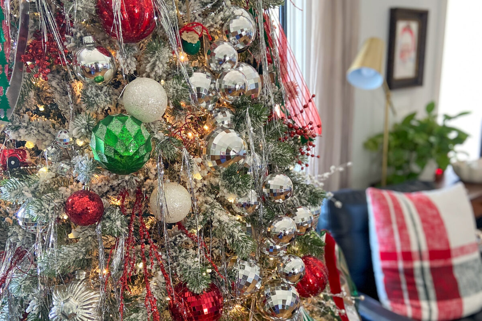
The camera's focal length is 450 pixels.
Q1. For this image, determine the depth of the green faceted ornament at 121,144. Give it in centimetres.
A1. Somewhere near 71.4 centimetres.

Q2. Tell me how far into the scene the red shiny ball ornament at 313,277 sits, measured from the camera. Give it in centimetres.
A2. About 93.3 centimetres from the camera.

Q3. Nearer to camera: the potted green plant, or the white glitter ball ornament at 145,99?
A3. The white glitter ball ornament.

